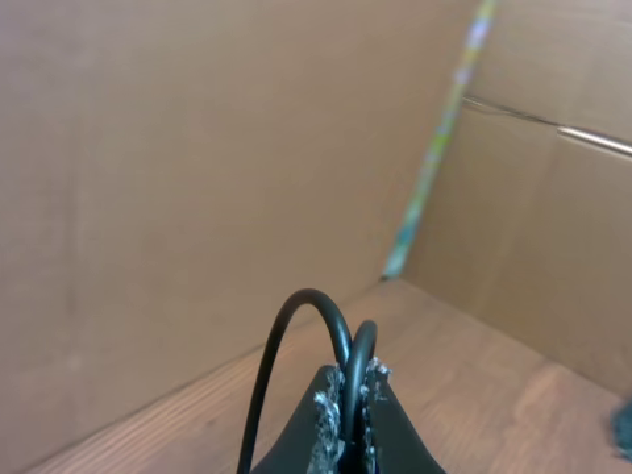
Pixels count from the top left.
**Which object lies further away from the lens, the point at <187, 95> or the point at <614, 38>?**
point at <614, 38>

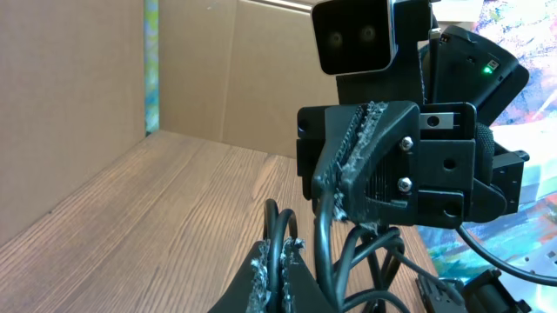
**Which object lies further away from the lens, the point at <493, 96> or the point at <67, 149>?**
point at <67, 149>

